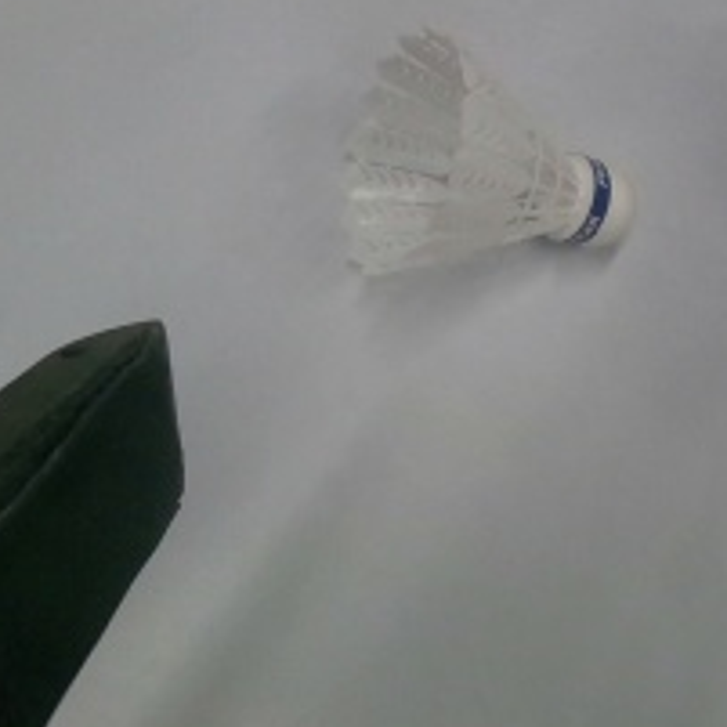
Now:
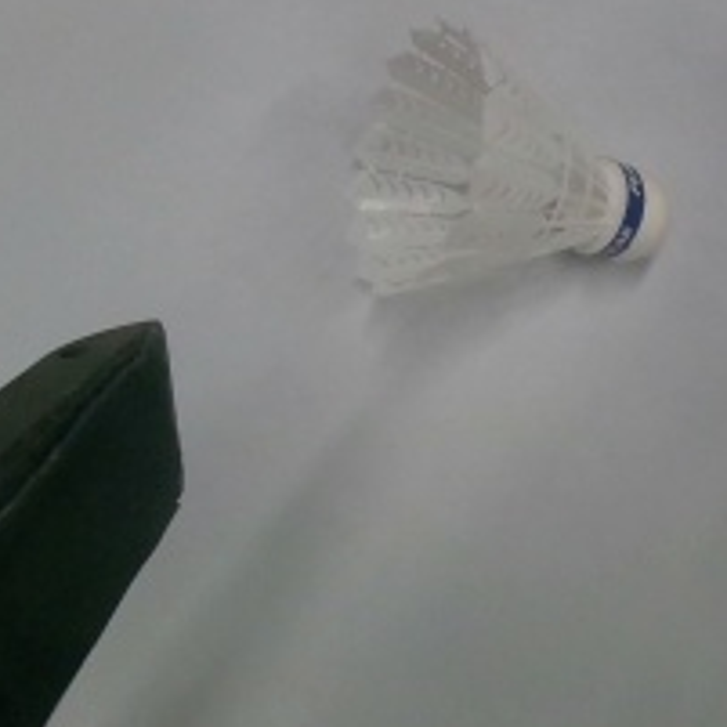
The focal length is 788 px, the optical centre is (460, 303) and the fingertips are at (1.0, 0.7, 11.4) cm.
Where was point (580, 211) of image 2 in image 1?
[551, 201]
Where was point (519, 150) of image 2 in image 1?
[494, 145]
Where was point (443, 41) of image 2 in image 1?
[427, 45]
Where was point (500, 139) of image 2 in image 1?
[478, 135]
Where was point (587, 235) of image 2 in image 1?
[558, 223]
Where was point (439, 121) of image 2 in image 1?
[424, 118]
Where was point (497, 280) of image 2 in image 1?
[476, 263]
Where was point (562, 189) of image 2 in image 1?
[534, 181]
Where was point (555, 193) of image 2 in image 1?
[527, 185]
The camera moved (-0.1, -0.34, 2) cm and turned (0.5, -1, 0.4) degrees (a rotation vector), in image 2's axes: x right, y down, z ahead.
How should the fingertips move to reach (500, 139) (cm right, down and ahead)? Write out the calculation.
In image 1: (478, 135)
Lens distortion: small
Corrected for the turn = (478, 135) rotated by (-0.5, 1, -0.4) degrees = (491, 142)
Parallax in x = 491 - 500 = -9 px, too small to triangulate
Estimated depth ≈ 16.2 cm
Right of the camera = (x - centre x) × depth / focal length = (500 - 460) × 16.2 / 788 = 0.8 cm
Down from the camera = (y - centre y) × depth / focal length = (139 - 303) × 16.2 / 788 = -3.4 cm
Offset = (right, down, depth) - fingertips = (0.8, -3.4, 16.2) - (1.0, 0.7, 11.4) = (-0.2, -4.1, 4.8) cm
If I closed now, would that point be between the fingertips? no
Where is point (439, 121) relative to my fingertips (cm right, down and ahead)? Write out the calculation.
In image 1: (424, 118)
Lens distortion: small
Corrected for the turn = (424, 118) rotated by (-0.5, 1, -0.4) degrees = (437, 126)
Parallax in y = 126 - 121 = 5 px, too small to triangulate
Estimated depth ≈ 21.4 cm
Right of the camera = (x - centre x) × depth / focal length = (439 - 460) × 21.4 / 788 = -0.6 cm
Down from the camera = (y - centre y) × depth / focal length = (121 - 303) × 21.4 / 788 = -4.9 cm
Offset = (right, down, depth) - fingertips = (-0.6, -4.9, 21.4) - (1.0, 0.7, 11.4) = (-1.6, -5.6, 10.0) cm
If I closed now, would that point be between the fingertips? no
